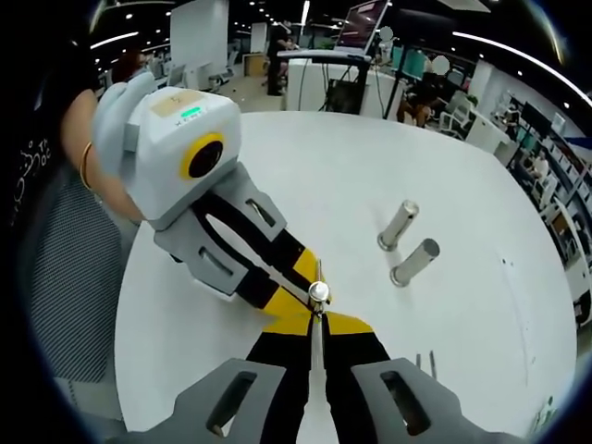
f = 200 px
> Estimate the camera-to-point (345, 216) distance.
24.0 cm.
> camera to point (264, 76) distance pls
Maybe 354.7 cm.
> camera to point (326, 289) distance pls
Somewhere near 11.9 cm.
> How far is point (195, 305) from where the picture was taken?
It's 15.7 cm away.
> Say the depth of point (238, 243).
Looks like 20.5 cm.
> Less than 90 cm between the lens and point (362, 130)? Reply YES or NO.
YES
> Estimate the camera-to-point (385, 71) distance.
That's 138.9 cm.
